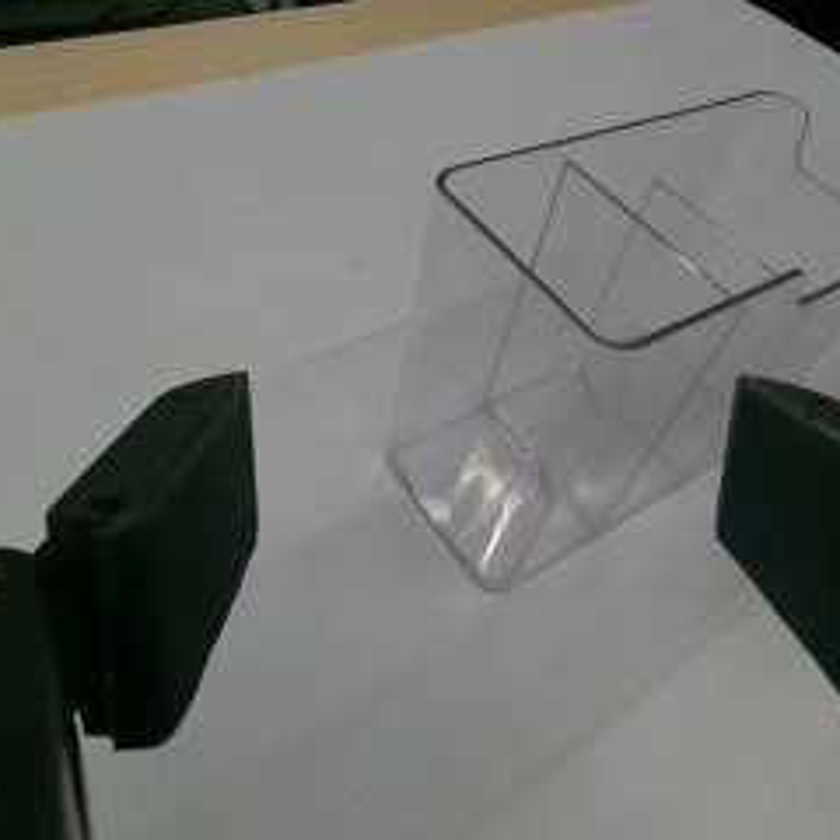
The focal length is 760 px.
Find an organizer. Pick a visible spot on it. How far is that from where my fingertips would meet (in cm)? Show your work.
Where the fingertips would meet: pixel (505, 470), depth ≈ 11.4 cm
Organizer: pixel (649, 267), depth ≈ 22.9 cm
Forward = object depth - fingertip depth = 22.9 - 11.4 = 11.5 cm
Right of the fingertips ≈ 5.3 cm
Down from the fingertips ≈ -5.4 cm
Straight-line distance = sqrt(forward^2 + right^2 + down^2) = sqrt(11.5^2 + 5.3^2 + (-5.4)^2) = 13.8 cm
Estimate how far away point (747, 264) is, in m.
0.212
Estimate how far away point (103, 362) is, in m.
0.248
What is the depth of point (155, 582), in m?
0.071
